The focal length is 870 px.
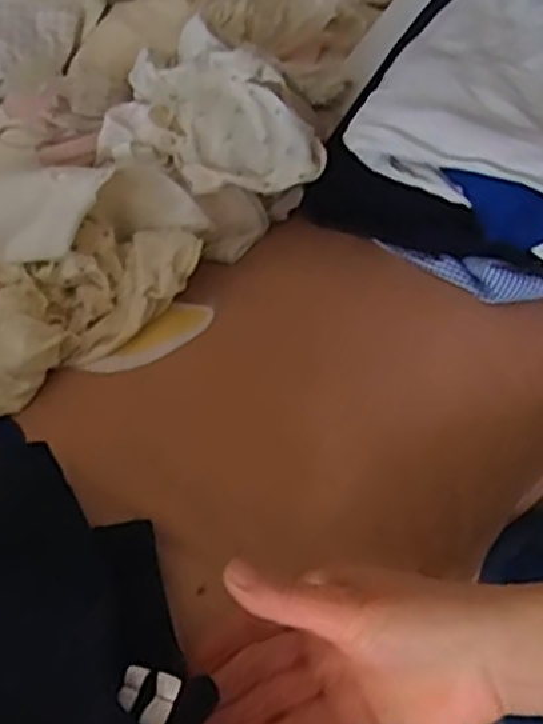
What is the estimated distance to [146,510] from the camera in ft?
1.621

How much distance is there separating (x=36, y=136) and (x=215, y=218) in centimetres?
14.1

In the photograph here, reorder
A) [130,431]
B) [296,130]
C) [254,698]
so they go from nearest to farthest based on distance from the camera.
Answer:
1. [254,698]
2. [130,431]
3. [296,130]

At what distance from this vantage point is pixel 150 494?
50.0 centimetres

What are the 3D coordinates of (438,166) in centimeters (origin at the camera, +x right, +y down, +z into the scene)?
(11.0, -12.9, 56.0)

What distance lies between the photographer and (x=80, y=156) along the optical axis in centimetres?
61.2

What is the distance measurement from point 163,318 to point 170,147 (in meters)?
0.118

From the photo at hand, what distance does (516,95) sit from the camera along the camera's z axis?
586mm

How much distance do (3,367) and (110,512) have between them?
11.9 cm

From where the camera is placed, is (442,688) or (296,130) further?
(296,130)

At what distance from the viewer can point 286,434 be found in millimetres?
517

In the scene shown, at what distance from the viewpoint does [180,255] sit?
56.6 centimetres

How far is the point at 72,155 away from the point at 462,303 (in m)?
0.292

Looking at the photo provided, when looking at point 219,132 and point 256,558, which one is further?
point 219,132

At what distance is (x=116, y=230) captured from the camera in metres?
0.596

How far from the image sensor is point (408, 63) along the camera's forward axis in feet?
2.022

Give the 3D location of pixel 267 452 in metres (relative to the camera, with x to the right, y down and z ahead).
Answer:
(-0.002, 0.052, 0.510)

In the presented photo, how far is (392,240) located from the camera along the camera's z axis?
23.80 inches

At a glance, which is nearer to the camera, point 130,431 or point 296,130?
point 130,431

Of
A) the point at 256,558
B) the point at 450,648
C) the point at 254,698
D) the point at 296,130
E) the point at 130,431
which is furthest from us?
the point at 296,130

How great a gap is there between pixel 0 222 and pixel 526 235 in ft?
1.094

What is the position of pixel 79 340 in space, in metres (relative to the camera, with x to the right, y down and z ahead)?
(-0.123, -0.014, 0.562)

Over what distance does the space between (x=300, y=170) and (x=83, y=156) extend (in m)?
0.157
